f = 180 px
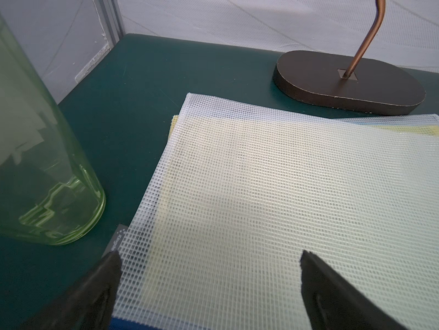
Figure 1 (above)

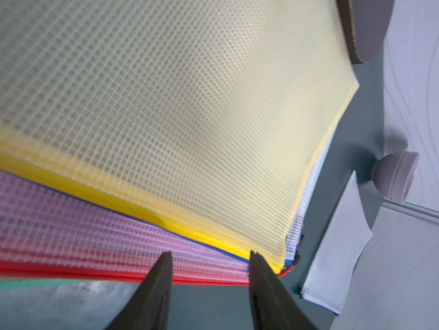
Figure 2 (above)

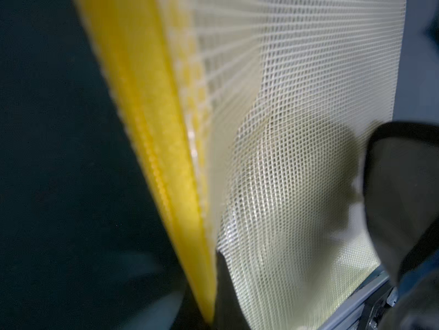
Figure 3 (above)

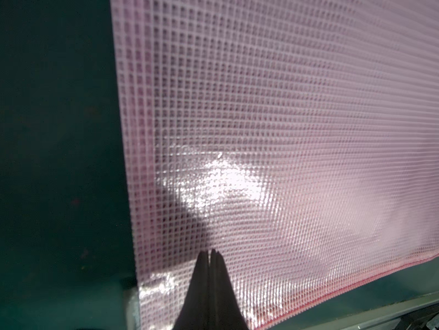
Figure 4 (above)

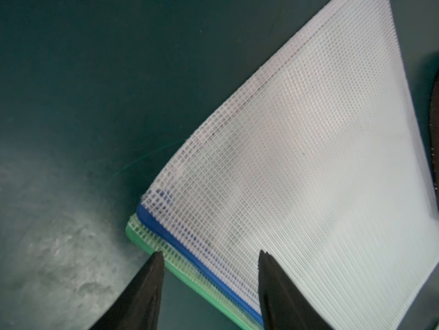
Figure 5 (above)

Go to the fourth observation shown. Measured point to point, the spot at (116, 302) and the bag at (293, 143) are 11.5 centimetres apart.
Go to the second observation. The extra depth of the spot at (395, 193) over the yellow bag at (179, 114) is 30.2 centimetres.
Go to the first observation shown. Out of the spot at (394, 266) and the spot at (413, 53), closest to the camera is the spot at (394, 266).
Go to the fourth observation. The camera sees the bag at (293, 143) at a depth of 9.1 centimetres.
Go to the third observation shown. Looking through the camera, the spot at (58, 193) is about 5.7 centimetres away.
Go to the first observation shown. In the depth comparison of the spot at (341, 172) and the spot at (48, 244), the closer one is the spot at (48, 244).
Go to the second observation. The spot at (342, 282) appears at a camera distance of 47.9 centimetres.
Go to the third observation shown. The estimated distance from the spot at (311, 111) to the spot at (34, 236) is 12.6 centimetres.
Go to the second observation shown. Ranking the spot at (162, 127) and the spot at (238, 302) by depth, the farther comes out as the spot at (238, 302).
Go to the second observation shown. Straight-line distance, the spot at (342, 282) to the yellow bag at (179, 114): 58.6 centimetres.
